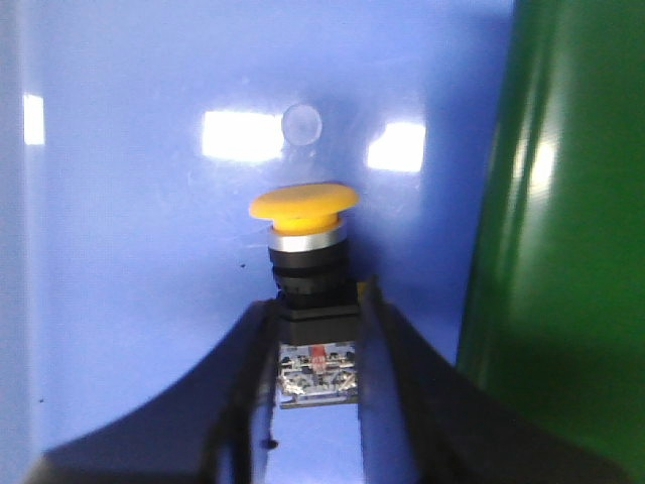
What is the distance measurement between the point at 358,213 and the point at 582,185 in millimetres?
74

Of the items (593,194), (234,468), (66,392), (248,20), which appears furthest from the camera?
(66,392)

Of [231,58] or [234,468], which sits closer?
[234,468]

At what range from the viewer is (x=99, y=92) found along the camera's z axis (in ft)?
0.570

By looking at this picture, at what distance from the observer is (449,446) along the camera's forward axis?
6.5 centimetres

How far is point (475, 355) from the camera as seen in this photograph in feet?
0.475

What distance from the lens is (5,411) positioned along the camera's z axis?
186 millimetres

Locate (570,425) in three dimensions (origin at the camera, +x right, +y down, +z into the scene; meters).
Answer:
(0.069, 0.057, 0.139)

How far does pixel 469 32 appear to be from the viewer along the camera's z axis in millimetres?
164

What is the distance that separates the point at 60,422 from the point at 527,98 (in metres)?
0.204

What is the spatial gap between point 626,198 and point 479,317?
4.9 centimetres

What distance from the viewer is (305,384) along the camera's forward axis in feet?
0.525

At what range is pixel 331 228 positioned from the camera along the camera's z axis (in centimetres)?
15.2

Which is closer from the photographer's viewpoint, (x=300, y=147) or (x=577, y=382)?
(x=577, y=382)

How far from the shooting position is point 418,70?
0.550ft

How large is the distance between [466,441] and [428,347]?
1.35 inches

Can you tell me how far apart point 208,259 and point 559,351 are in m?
0.119

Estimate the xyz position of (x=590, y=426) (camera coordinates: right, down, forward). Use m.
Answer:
(0.074, 0.057, 0.139)

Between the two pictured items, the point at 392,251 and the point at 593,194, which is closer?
the point at 593,194

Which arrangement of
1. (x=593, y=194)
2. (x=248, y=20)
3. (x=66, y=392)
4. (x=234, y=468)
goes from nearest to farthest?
(x=234, y=468)
(x=593, y=194)
(x=248, y=20)
(x=66, y=392)

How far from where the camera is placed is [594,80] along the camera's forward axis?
0.121 m

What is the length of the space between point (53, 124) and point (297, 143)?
0.284 ft

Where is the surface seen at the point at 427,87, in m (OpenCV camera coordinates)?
(0.035, -0.045, 0.168)
